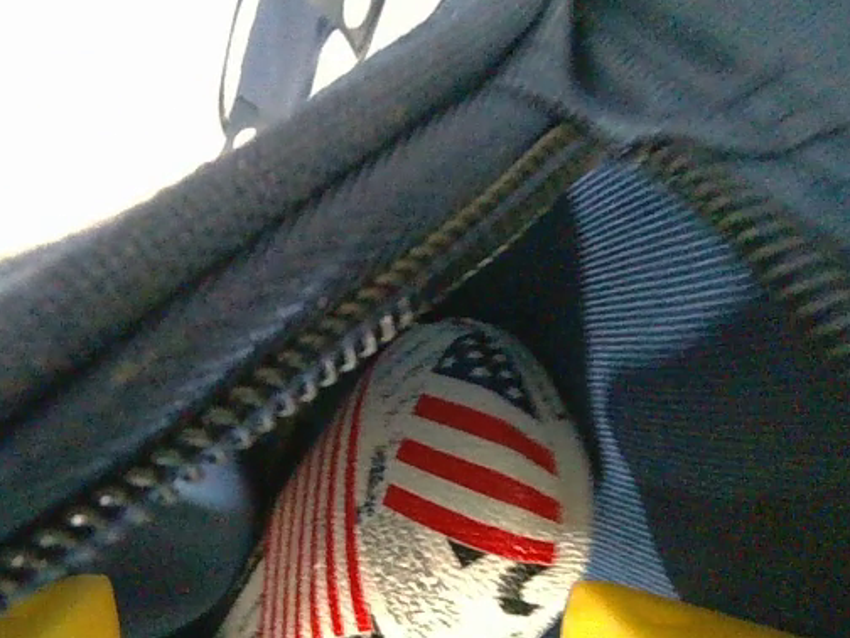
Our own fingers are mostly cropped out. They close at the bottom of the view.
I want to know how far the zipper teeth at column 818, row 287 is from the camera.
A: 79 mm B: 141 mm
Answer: A
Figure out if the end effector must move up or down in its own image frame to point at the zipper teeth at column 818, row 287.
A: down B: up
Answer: B
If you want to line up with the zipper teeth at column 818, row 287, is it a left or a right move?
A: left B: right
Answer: B
